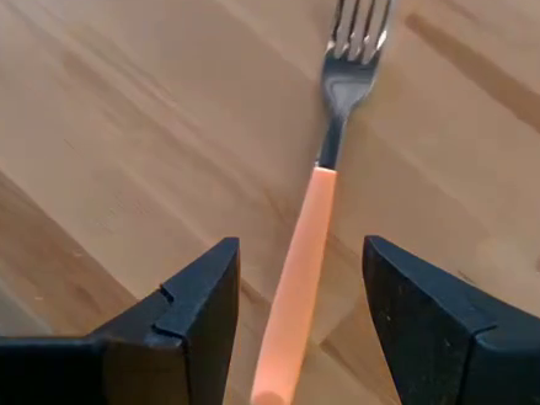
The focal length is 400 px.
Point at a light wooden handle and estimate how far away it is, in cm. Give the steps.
Position in the image: (283, 344)
Edges: (279, 284), (315, 292)
Size in the image = √((315 − 279)² + (292 − 284)²) = 37 px
Physical size ≈ 1.6 cm
Depth = focal length × physical size ÷ size in the image = 400 × 1.6 ÷ 37 = 17.3 cm
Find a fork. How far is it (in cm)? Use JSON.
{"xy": [352, 56], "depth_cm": 17.9}
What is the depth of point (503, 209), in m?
0.17
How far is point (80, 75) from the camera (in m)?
0.20
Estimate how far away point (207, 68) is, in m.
0.19
